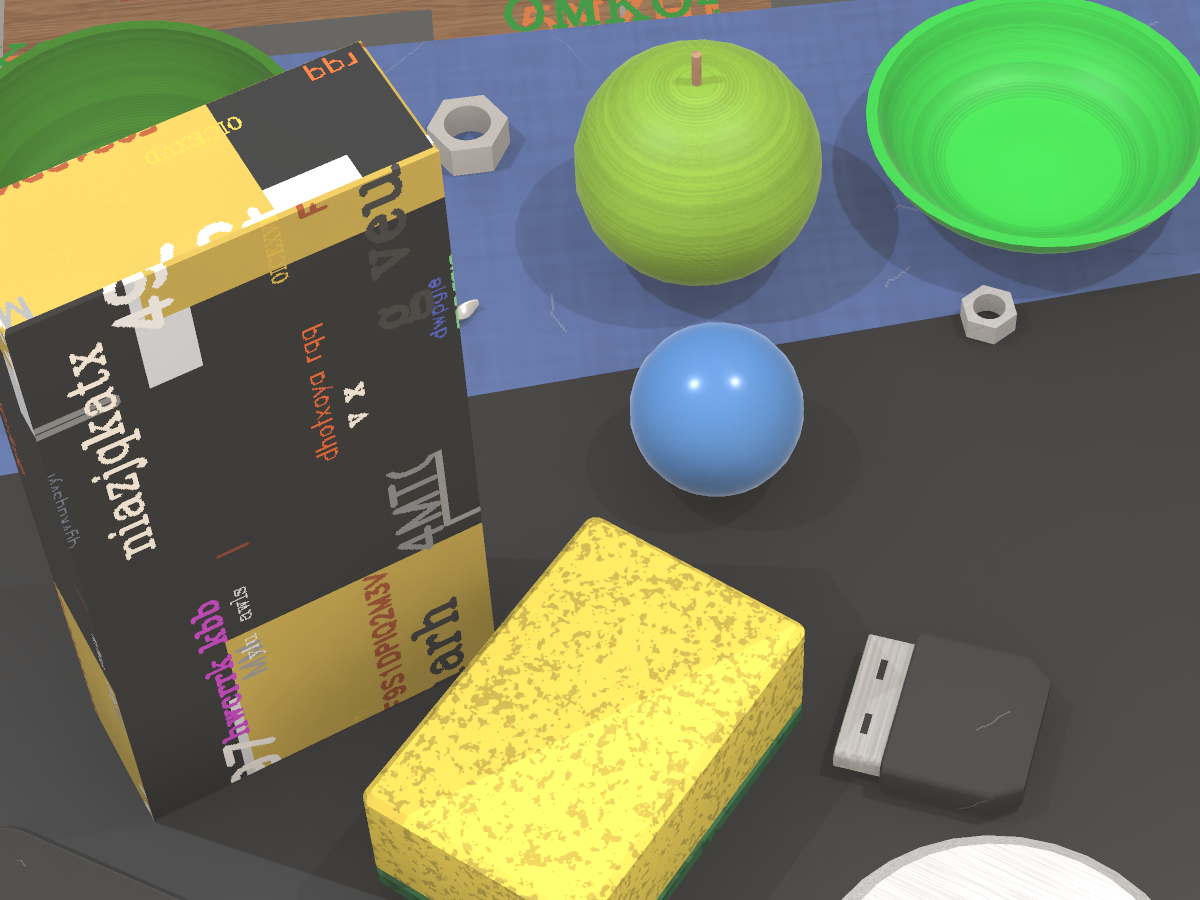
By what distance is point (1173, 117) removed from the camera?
79.4 centimetres

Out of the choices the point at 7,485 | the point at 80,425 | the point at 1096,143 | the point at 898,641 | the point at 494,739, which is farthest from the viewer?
the point at 1096,143

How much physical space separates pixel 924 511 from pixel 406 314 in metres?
0.184

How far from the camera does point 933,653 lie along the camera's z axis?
2.287 feet

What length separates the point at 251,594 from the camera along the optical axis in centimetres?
64.4

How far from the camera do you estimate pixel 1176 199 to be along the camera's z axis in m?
0.765

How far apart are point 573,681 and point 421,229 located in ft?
0.416

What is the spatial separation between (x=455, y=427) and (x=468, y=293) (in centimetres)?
15.0

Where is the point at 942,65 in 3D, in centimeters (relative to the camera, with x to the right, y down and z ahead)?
(9.3, -10.5, 81.0)

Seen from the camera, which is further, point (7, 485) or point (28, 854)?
point (7, 485)

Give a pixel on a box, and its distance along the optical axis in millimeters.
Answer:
(247, 421), 600 millimeters

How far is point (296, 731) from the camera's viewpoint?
0.692m

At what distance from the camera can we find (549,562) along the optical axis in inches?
28.73

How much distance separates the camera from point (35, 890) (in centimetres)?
67.0

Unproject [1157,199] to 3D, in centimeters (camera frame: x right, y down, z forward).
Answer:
(14.6, -6.6, 77.7)

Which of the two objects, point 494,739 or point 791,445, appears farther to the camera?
point 791,445

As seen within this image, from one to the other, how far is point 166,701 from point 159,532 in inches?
2.34

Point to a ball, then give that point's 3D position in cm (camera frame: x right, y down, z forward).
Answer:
(716, 409), at (2.8, -1.0, 70.8)

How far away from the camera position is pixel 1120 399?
754mm
